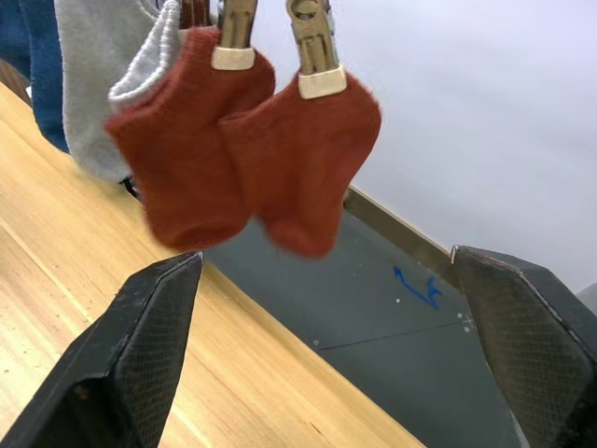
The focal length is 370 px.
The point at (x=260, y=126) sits 7.2 in from the camera.
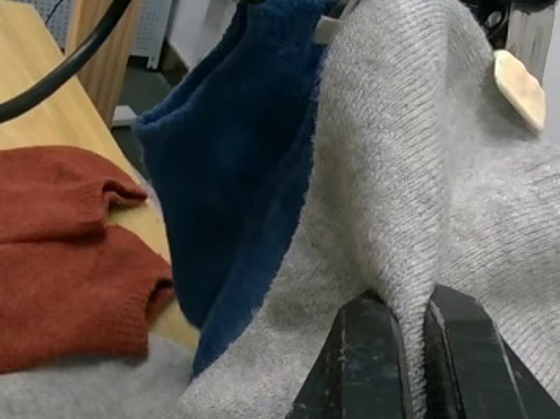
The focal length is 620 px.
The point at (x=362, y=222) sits 3.8 in from the camera.
